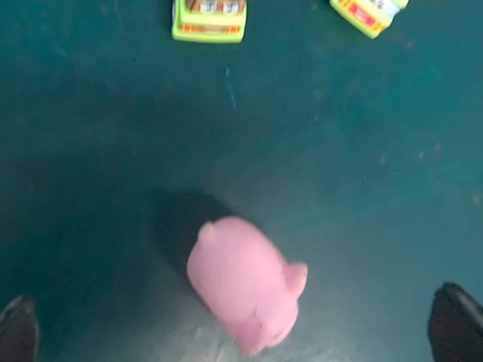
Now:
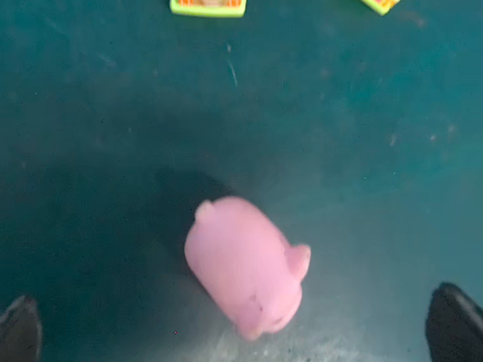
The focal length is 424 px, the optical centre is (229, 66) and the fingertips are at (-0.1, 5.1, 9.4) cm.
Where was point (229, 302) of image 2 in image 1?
[231, 319]
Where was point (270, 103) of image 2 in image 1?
[267, 124]
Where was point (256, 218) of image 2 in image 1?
[255, 238]
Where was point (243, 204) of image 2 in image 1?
[242, 224]
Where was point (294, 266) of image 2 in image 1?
[291, 284]
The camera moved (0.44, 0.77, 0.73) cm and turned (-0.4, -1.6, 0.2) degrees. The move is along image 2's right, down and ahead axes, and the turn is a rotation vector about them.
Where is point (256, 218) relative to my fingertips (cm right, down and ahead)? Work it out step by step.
Same point in image 1: (255, 238)
Lens distortion: small, but non-square pixels can throw off triangulation
Estimated depth ≈ 13.7 cm
Right of the camera ≈ 0.9 cm
Down from the camera ≈ 4.6 cm
From the fingertips = (right, down, depth) - fingertips = (0.9, 4.6, 13.7) - (-0.1, 5.1, 9.4) = (1.0, -0.5, 4.3) cm
If I closed now, would that point be between the fingertips? no
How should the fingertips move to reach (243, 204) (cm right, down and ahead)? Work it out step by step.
Same point in image 1: (242, 224)
Lens distortion: small, but non-square pixels can throw off triangulation
Estimated depth ≈ 14.2 cm
Right of the camera ≈ 0.5 cm
Down from the camera ≈ 4.3 cm
From the fingertips = (right, down, depth) - fingertips = (0.5, 4.3, 14.2) - (-0.1, 5.1, 9.4) = (0.6, -0.8, 4.8) cm
If I closed now, would that point be between the fingertips? no
